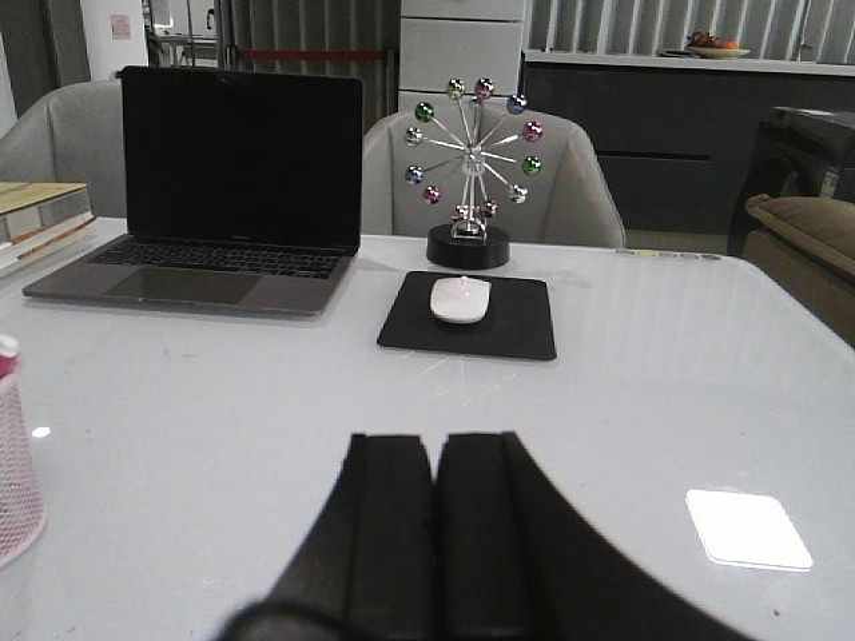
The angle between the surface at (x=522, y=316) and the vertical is 89°.
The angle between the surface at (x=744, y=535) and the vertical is 90°.
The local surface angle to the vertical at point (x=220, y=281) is 90°.
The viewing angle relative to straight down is 66°.
